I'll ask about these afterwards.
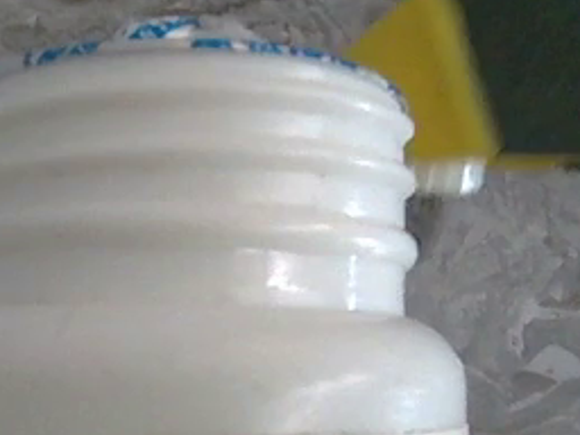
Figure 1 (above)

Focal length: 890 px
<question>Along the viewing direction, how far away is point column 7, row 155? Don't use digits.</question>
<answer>six centimetres</answer>
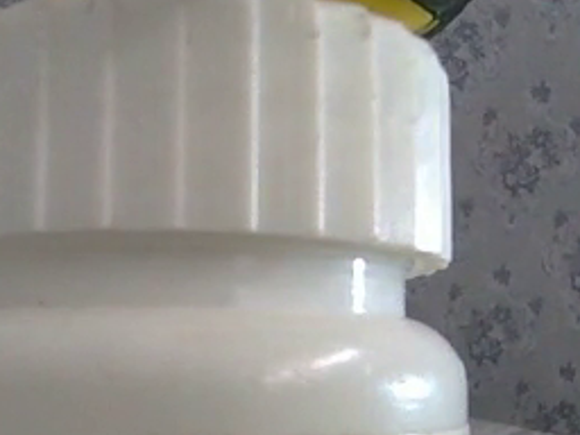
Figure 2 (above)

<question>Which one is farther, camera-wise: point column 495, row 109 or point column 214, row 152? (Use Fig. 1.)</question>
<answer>point column 495, row 109</answer>
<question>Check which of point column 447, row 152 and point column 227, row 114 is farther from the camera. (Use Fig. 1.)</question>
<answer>point column 447, row 152</answer>
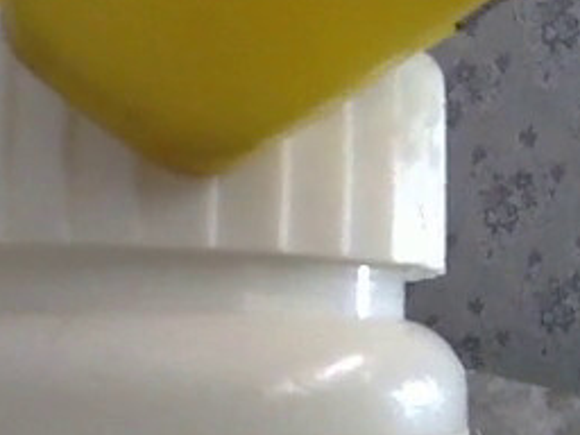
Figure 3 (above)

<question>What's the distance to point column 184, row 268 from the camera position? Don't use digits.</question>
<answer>six centimetres</answer>
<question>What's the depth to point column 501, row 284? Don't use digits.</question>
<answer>sixty-seven centimetres</answer>
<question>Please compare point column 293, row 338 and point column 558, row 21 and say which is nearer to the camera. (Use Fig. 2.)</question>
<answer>point column 293, row 338</answer>
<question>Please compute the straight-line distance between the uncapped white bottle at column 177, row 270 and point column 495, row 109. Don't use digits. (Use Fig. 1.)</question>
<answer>twelve centimetres</answer>
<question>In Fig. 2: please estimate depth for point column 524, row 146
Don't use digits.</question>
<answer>sixty-four centimetres</answer>
